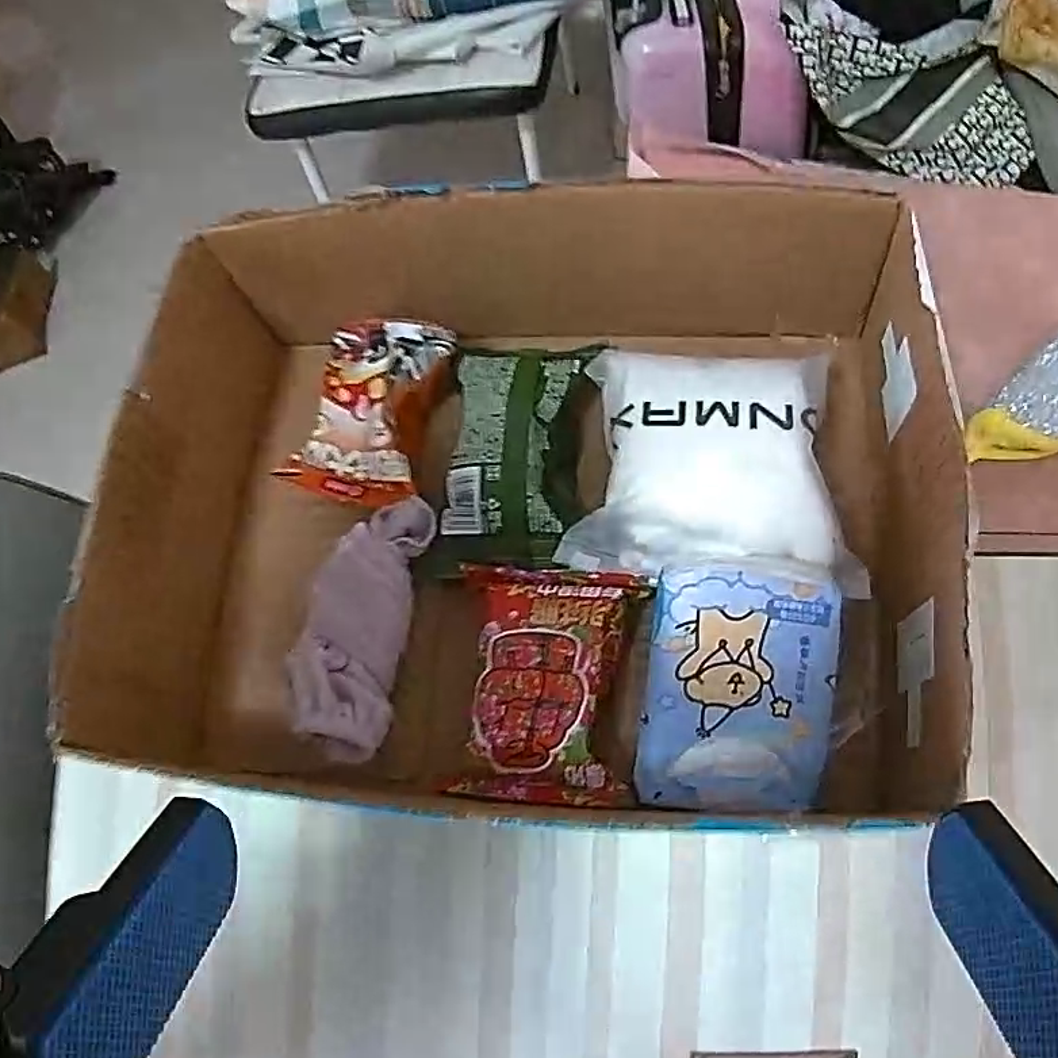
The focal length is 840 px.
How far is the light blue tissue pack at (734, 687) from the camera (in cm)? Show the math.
Physical span ≈ 7.0 cm
Edges: (646, 680), (833, 696)
Span in pixels = √((833 − 646)² + (696 − 680)²) = 188 px
Distance from the camera = focal length × physical span ÷ span in pixels = 840 × 7.0 ÷ 188 = 31.3 cm
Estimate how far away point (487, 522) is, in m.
0.356
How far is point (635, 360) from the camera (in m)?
0.356
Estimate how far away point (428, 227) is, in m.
0.354
